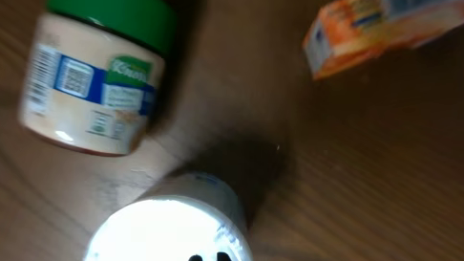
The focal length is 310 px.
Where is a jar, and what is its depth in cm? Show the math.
Pixel: (104, 35)
Endpoints: (32, 54), (158, 83)
Span in pixels = sqrt((158 - 32)^2 + (83 - 54)^2) = 129 px
Actual span: about 6.3 cm
Depth = focal length * actual span / span in pixels = 310 * 6.3 / 129 = 15.1 cm
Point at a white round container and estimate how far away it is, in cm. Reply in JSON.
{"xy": [182, 222], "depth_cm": 12.2}
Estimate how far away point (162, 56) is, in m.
0.171
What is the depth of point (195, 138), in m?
0.210
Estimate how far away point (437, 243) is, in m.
0.205
